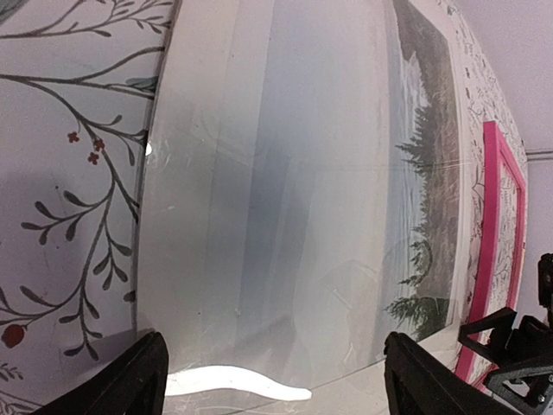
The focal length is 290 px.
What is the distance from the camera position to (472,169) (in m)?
0.291

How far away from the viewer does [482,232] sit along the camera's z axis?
311mm

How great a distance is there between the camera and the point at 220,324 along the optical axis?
0.113 m

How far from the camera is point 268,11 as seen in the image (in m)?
0.128

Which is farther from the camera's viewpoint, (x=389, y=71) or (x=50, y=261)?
(x=389, y=71)

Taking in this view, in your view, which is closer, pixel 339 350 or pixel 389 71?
pixel 339 350

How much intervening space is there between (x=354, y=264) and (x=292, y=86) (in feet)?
0.329

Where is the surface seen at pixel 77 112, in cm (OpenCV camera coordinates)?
(-6.8, -3.1, 8.3)

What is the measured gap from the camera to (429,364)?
0.067 m

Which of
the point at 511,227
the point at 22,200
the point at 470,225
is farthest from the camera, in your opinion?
the point at 511,227

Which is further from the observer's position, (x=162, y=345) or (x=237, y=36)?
(x=237, y=36)

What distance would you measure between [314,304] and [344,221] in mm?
46

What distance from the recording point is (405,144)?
19.1 cm

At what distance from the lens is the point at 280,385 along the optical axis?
12.9cm

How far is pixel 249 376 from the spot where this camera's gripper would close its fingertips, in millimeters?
40

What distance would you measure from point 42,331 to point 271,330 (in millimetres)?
97

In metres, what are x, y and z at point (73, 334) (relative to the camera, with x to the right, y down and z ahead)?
(-0.071, 0.046, 0.081)

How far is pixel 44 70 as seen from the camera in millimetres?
75

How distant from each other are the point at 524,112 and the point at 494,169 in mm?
416

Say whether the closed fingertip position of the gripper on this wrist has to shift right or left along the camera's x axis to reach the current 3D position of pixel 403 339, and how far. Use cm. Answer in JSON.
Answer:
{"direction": "right", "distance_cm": 4.2}

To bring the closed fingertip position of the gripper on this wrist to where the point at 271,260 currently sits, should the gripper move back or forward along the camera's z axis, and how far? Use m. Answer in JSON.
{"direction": "forward", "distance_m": 0.033}

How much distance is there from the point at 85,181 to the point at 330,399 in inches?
6.82

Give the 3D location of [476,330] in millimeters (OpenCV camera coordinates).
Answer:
(222, 139, 249)

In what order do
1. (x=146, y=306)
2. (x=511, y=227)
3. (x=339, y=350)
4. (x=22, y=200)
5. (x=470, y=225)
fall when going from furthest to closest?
(x=511, y=227)
(x=470, y=225)
(x=339, y=350)
(x=146, y=306)
(x=22, y=200)

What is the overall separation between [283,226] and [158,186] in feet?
0.188

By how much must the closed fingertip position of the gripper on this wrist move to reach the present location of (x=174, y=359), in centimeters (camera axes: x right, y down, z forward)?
(-4.0, 1.0, 0.7)

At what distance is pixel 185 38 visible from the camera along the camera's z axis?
4.11 inches
